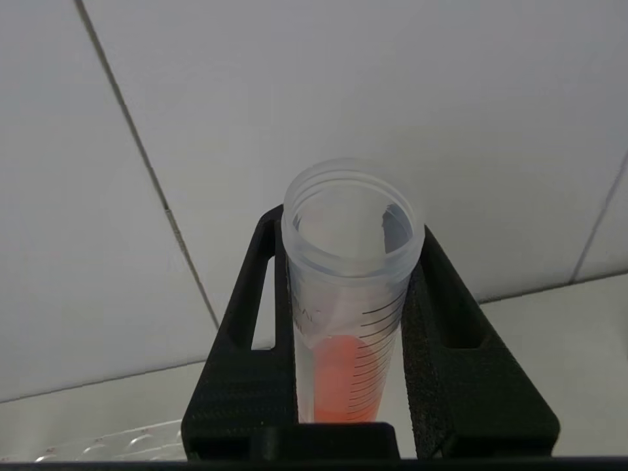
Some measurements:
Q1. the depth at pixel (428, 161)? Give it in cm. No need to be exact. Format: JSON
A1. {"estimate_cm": 34}

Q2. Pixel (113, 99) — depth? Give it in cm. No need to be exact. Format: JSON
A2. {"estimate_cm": 27}

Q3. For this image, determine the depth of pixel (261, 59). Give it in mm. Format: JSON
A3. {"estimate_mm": 266}

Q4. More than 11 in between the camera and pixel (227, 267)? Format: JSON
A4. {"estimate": true}

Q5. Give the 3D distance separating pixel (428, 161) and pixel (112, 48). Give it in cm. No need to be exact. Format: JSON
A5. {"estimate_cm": 24}

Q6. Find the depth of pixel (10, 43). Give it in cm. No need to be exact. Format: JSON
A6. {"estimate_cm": 24}

